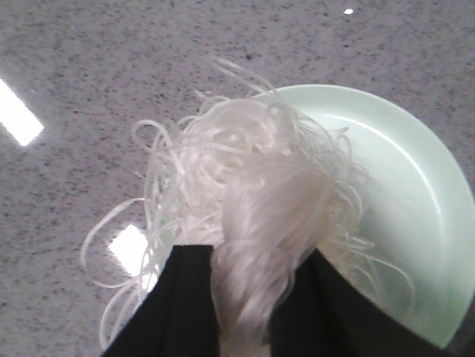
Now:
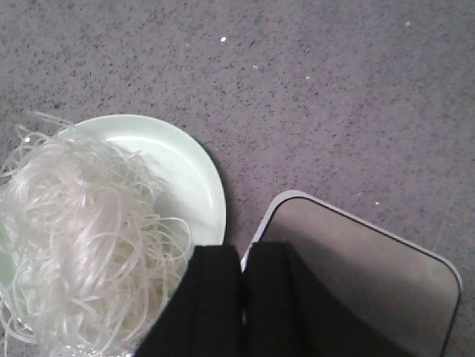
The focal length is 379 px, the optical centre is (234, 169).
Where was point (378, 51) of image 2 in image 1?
out of view
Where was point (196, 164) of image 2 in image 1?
[435, 178]
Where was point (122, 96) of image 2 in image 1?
[334, 60]
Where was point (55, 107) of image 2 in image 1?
[247, 57]
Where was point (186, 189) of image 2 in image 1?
[413, 210]
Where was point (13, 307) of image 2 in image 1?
hidden
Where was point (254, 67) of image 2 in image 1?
out of view
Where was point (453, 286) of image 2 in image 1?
out of view
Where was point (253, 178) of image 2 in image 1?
out of view
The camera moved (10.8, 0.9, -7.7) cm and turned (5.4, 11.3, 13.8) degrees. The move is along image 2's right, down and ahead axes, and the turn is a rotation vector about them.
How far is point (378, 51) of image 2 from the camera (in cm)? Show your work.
In image 1: out of view, so can't triangulate
Estimated depth ~ 38.5 cm
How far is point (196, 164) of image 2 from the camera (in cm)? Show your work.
In image 1: (435, 178)
Lens distortion: small
Without the rotation = (435, 178) rotated by (-5.4, -11.3, -13.8) degrees = (349, 175)
Parallax in x = 349 - 196 = 153 px
Pixels from centre = 349 - 234 = 115 px
Depth = (focal length * move right - pixels from centre * move ahead) / parallax = (379 * 10.8 - 115 * (-7.7)) / 153 = (4093.2 - (-885.5)) / 153 = 4978.7 / 153 = 32.5 cm
